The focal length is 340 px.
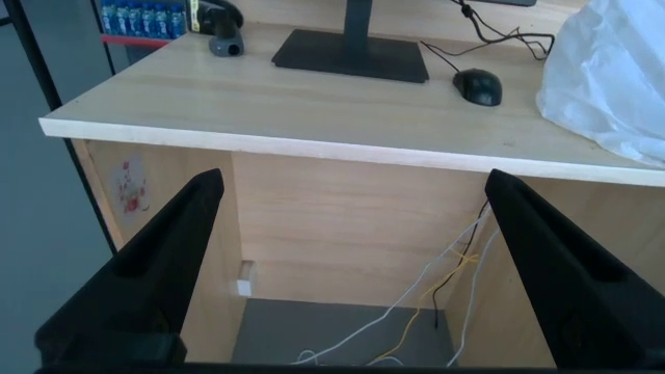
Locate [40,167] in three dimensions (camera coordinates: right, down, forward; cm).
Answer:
(-141.0, -14.6, 166.0)

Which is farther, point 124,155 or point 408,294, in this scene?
point 408,294

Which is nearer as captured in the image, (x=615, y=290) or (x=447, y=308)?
(x=615, y=290)

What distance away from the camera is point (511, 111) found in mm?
435

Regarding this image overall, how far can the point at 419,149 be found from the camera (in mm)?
336

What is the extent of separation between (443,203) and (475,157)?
2.169 feet

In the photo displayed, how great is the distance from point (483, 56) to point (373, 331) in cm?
92.8

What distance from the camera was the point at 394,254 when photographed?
1102mm

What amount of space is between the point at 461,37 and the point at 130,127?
65.8 cm

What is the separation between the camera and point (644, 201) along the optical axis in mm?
548

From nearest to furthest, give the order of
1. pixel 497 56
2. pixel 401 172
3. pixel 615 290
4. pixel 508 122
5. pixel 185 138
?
1. pixel 615 290
2. pixel 185 138
3. pixel 508 122
4. pixel 497 56
5. pixel 401 172

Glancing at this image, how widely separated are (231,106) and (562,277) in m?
0.35

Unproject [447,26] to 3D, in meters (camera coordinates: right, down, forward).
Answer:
(0.238, -0.351, 0.701)

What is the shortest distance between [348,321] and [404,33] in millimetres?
932

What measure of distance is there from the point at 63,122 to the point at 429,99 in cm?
40.4

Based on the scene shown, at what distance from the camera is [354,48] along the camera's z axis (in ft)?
1.81

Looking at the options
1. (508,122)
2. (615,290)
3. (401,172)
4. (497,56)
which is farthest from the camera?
(401,172)

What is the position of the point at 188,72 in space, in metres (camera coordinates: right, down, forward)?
(-0.186, -0.163, 0.447)

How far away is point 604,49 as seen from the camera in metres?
0.38

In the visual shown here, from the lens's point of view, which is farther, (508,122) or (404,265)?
(404,265)

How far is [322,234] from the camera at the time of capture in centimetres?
105.3

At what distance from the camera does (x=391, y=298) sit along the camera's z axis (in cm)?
124.9

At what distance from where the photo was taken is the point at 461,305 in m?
1.12
